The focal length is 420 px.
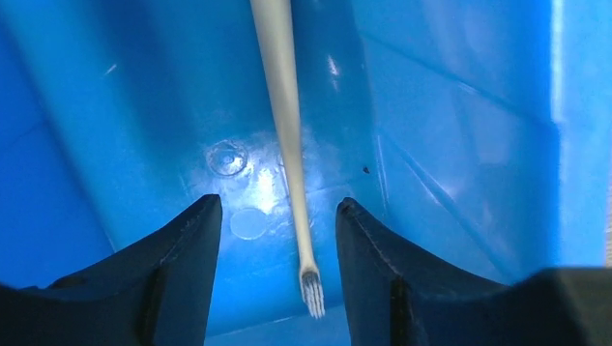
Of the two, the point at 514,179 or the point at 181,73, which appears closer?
the point at 514,179

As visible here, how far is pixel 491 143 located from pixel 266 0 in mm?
94

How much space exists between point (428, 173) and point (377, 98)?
4.7cm

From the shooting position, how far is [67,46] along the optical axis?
0.148 m

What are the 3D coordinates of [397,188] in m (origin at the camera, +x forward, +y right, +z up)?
(0.170, 0.037, -0.006)

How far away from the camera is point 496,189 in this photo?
88 millimetres

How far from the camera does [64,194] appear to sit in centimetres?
15.8

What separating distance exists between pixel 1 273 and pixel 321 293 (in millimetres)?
135

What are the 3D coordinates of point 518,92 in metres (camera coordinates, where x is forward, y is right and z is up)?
(0.069, 0.035, 0.013)

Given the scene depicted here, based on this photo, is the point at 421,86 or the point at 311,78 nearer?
the point at 421,86

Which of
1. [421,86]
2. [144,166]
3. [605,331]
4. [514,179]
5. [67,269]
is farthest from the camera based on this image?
[144,166]

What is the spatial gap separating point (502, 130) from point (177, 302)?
0.243ft

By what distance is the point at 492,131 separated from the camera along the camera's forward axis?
8.2cm

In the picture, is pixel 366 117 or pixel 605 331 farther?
pixel 366 117

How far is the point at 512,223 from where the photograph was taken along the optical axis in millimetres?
85

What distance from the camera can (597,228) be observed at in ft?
0.236

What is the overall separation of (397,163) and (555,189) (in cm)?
9.1

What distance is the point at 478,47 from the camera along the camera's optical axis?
0.256 feet

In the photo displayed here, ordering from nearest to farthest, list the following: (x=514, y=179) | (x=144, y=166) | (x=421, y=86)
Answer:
(x=514, y=179), (x=421, y=86), (x=144, y=166)

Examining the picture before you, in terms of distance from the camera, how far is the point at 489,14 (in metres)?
0.071

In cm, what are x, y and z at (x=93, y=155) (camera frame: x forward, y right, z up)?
(16.6, -8.7, 0.7)

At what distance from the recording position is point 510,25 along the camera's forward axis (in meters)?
0.066

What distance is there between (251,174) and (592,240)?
12.9 cm
